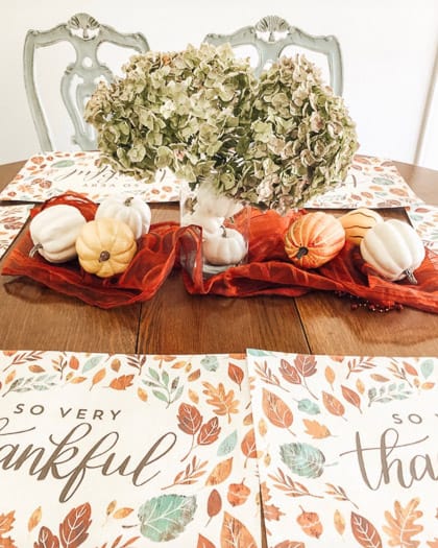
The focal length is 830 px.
**Question:** Work out which of the ribbed pumpkin at (314, 239) and the leaf print placemat at (368, 187) is closer to the camera.
**Answer:** ribbed pumpkin

**Question:** Could you tell me the width of the mini pumpkin at (393, 249)? Use metres.
**Answer:** 0.1

**Question:** will need to grip the dried hydrangea bouquet, how wide is it
Use metres.
**Answer:** 0.4

